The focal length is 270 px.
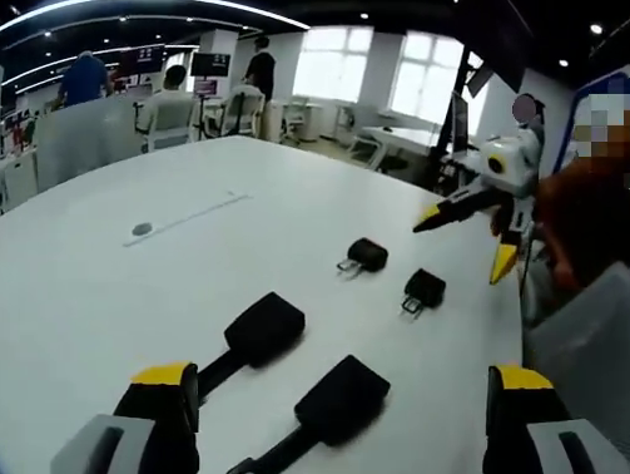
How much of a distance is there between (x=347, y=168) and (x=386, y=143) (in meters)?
1.53

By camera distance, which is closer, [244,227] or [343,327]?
[343,327]

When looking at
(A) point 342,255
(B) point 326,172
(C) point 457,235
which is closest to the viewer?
(A) point 342,255

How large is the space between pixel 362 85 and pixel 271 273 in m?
4.79

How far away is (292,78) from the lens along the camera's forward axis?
4.96m

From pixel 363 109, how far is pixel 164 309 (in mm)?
2842

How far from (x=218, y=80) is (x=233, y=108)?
1.23 metres

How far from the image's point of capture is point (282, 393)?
0.21 metres

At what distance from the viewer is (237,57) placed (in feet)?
16.90

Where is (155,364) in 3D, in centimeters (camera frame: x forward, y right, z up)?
(20.8, -16.2, -12.4)

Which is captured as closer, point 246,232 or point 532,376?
point 532,376

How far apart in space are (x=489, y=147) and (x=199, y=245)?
430 mm

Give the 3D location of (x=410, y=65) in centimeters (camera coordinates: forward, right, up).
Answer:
(356.4, 151.9, 289.0)

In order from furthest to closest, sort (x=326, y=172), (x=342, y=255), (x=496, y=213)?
(x=326, y=172) > (x=342, y=255) > (x=496, y=213)

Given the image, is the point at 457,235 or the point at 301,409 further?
the point at 457,235

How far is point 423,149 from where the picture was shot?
72.43 inches

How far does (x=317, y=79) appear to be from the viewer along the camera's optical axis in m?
4.64

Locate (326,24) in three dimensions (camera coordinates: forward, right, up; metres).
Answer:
(4.087, 0.103, 4.282)

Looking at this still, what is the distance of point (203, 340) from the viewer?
0.25 metres

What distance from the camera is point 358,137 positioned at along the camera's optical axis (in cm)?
227.2

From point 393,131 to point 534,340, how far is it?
234.2 cm

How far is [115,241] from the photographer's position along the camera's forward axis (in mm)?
364

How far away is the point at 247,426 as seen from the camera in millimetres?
176
